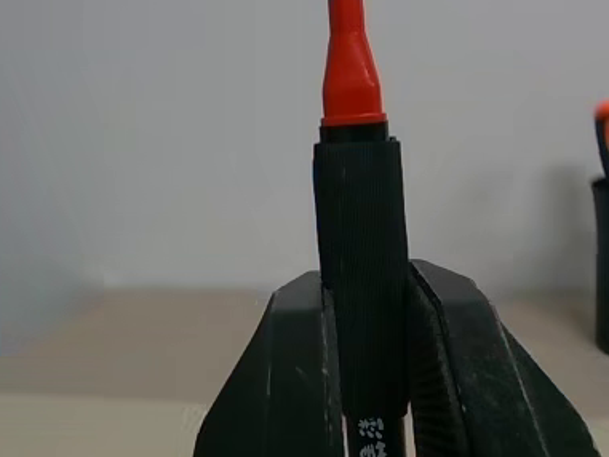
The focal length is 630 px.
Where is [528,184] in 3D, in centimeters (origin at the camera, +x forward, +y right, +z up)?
(53.2, 18.7, 3.7)

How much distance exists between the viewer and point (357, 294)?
9.6 cm

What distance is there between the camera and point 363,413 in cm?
9.9

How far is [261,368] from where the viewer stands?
0.07 m

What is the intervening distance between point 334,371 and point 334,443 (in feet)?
0.03

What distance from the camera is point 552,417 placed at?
6.4 centimetres

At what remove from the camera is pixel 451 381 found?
0.221 ft

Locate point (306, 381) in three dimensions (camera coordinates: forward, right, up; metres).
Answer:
(0.069, 0.000, -0.017)

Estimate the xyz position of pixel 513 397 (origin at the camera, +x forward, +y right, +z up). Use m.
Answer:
(0.065, 0.022, -0.017)

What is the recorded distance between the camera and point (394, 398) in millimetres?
99

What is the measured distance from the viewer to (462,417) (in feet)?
0.21

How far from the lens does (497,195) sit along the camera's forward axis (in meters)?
0.54

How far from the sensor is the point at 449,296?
8.4cm

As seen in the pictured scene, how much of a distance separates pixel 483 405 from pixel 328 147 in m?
0.05

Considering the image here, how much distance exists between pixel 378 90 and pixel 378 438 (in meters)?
0.06
